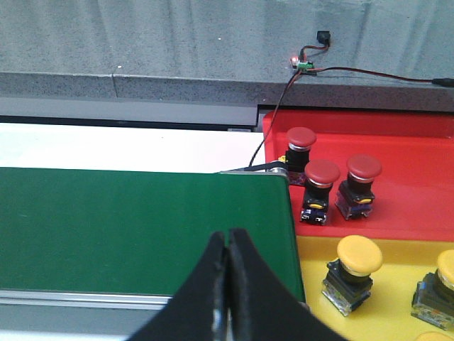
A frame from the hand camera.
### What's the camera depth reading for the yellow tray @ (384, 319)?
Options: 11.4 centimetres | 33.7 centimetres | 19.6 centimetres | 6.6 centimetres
33.7 centimetres

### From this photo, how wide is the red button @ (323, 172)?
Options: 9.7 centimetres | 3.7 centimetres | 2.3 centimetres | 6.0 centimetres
3.7 centimetres

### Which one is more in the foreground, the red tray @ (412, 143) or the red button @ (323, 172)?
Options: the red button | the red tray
the red button

